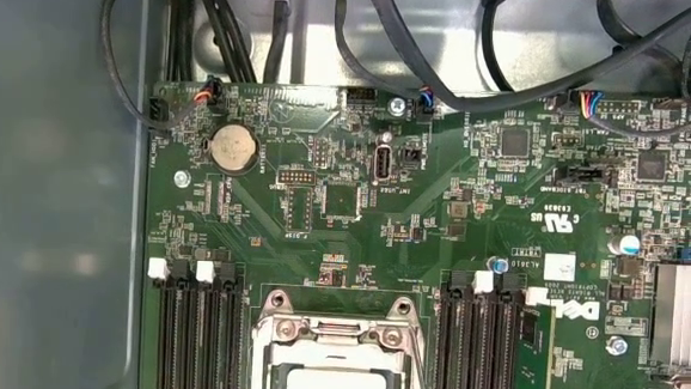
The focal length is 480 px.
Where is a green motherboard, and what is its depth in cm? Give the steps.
Location: (352, 202)
Edge pixels: (143, 301), (653, 317)
Size in the image = sqrt((653 - 143)^2 + (317 - 301)^2) = 510 px
Actual size ≈ 22.7 cm
Depth = focal length * actual size / size in the image = 480 * 22.7 / 510 = 21.4 cm
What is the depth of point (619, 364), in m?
0.206
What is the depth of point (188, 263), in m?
0.200
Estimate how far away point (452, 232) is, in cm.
20.9
